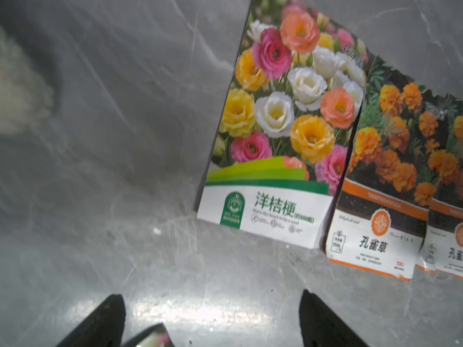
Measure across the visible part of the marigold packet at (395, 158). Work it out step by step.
Physical size: about 18.0 cm
Endpoints: (367, 269), (415, 82)
Apparent size = sqrt((415 - 367)^2 + (269 - 82)^2) = 193 px
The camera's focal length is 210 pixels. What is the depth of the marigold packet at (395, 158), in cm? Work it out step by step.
Distance = focal length * physical size / apparent size = 210 * 18.0 / 193 = 19.6 cm
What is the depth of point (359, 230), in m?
0.20
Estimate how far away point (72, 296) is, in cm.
14.0
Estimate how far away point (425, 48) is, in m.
0.22
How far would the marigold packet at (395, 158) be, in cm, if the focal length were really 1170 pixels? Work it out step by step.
Distance = focal length * physical size / apparent size = 1170 * 18.0 / 193 = 109.1 cm
